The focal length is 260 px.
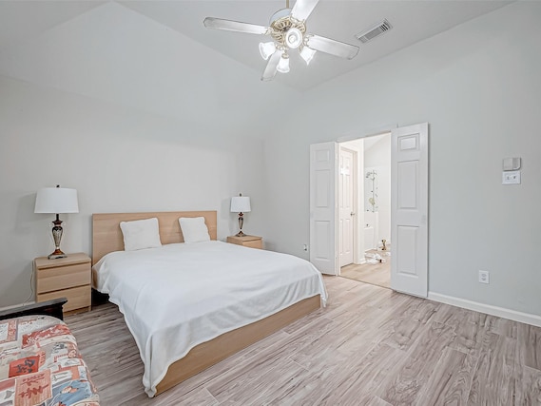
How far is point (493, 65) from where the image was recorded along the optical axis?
2660 millimetres

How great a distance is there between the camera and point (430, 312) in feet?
9.14

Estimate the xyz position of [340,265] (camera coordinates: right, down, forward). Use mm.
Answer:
(1253, 1114, 4573)

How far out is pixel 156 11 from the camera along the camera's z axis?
8.47ft

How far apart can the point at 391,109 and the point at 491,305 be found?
255cm

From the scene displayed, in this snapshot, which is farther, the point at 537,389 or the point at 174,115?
the point at 174,115

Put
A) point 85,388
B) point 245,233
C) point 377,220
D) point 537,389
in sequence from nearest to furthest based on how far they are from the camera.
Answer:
point 85,388, point 537,389, point 245,233, point 377,220

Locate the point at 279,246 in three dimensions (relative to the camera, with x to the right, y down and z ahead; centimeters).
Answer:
(17, 86, 506)

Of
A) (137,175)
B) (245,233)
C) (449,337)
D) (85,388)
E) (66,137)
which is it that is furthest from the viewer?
(245,233)

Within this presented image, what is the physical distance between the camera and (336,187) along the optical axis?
4.11 m

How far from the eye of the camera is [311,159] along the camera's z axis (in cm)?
440

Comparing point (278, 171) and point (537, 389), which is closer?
point (537, 389)

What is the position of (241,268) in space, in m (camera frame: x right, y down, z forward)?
(-0.27, 0.61, 2.42)

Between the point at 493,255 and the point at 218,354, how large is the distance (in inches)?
114

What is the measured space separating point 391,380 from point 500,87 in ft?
9.81

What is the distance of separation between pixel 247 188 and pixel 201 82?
2085mm

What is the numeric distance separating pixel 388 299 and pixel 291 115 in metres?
3.43

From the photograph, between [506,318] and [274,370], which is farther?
[506,318]

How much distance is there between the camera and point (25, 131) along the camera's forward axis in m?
2.89

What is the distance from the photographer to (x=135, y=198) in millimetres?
3681

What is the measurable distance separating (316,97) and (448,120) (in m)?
2.07

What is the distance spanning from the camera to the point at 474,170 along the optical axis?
2.80 m

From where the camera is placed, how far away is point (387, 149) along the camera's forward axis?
6600 mm
